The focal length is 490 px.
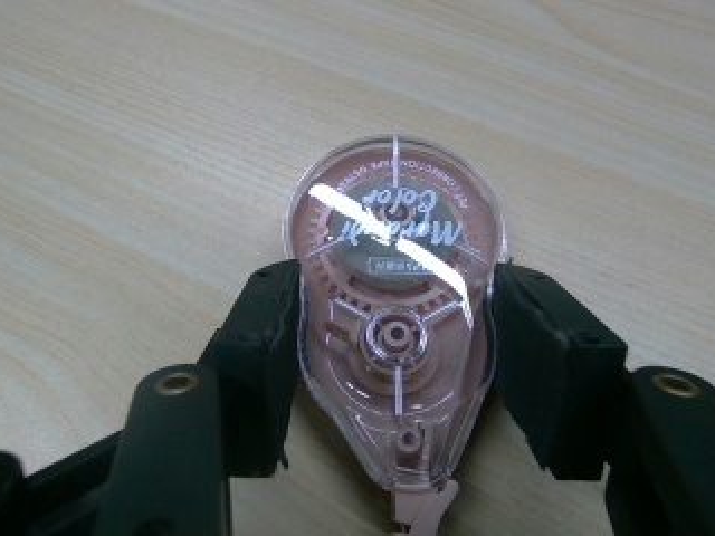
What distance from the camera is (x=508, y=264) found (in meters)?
0.09

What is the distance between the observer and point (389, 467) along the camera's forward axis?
0.272 feet

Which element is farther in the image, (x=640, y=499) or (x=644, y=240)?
(x=644, y=240)

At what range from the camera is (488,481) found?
9.5 cm

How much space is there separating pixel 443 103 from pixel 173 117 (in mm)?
83

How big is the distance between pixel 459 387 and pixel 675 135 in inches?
4.62

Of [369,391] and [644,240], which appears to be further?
[644,240]

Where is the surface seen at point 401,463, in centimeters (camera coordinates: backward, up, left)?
(-8.3, -3.4, -0.8)

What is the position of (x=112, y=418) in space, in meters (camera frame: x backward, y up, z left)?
(-0.115, -0.036, 0.058)

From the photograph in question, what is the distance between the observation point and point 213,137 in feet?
0.47

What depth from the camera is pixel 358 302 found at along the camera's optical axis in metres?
0.09

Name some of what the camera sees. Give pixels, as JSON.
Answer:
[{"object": "clear pink correction-tape dispenser", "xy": [396, 324]}]

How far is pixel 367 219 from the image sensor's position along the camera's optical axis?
0.330ft

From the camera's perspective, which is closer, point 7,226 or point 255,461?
point 255,461

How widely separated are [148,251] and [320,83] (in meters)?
0.07

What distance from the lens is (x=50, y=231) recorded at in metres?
0.13

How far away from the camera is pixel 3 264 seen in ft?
0.42

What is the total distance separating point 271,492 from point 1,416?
0.224ft
